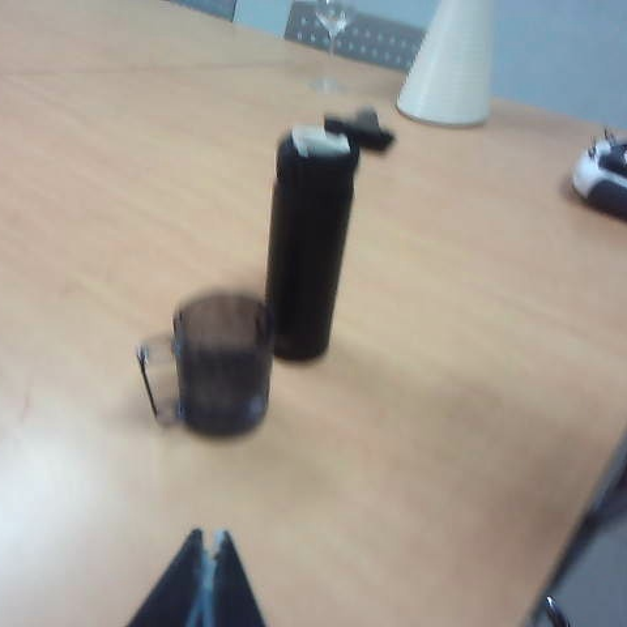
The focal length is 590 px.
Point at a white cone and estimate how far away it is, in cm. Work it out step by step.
Pixel: (448, 63)
Opposite edges: (414, 60), (491, 64)
Apparent span = √((491 − 414)² + (64 − 60)²) = 77 px
Real span ≈ 12.8 cm
Distance from the camera = focal length × real span ÷ apparent span = 590 × 12.8 ÷ 77 = 98.1 cm
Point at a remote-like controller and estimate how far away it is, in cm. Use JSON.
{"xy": [623, 182], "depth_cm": 78.2}
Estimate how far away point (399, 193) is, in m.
0.827
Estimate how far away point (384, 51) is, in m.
1.356
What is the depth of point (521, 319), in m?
0.612
